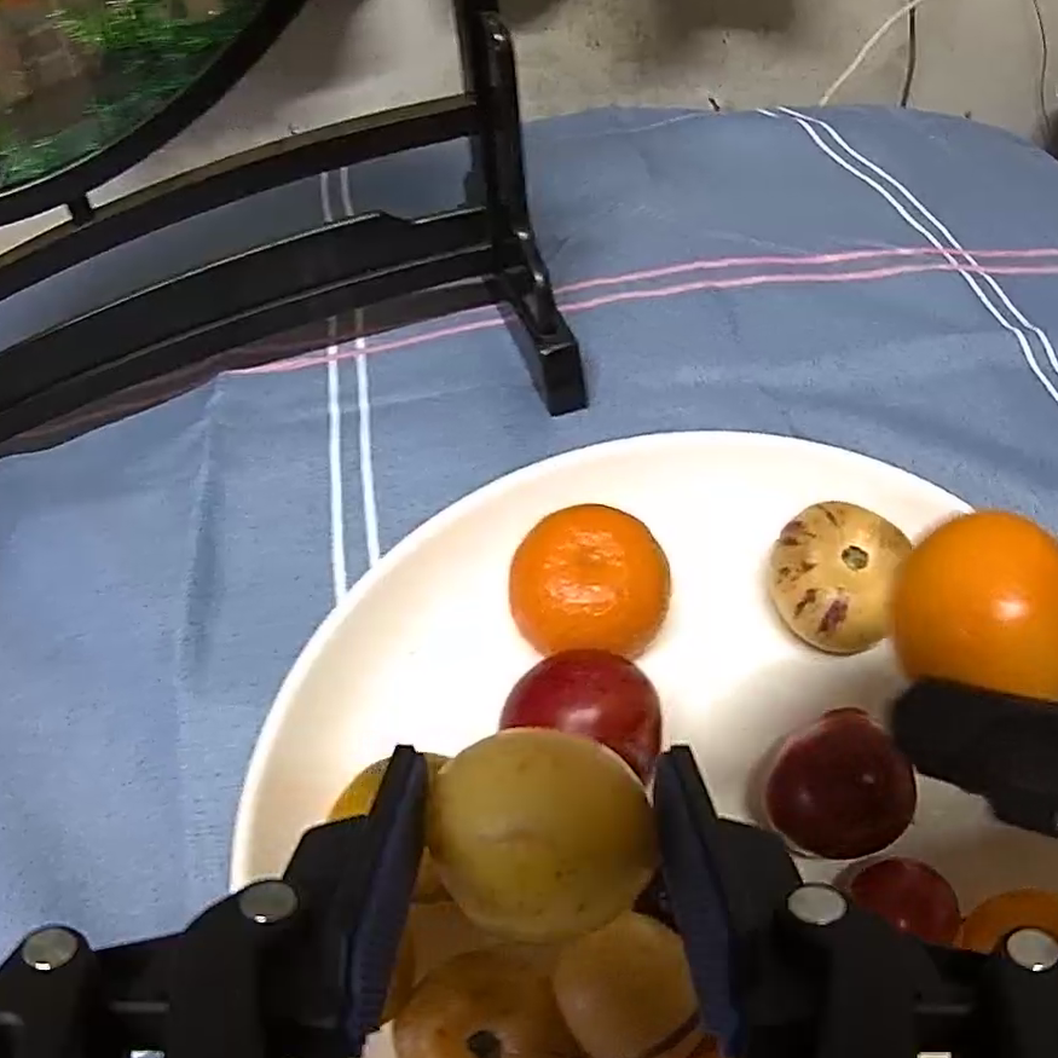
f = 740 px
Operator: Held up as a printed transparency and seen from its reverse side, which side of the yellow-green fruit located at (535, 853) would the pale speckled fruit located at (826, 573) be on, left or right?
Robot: left
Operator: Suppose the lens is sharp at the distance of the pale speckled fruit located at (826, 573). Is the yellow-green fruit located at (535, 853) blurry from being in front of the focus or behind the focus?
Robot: in front of the focus
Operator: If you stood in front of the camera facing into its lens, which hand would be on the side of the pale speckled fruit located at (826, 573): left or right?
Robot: left
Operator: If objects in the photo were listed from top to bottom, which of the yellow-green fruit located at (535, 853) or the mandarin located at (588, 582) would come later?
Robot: the yellow-green fruit
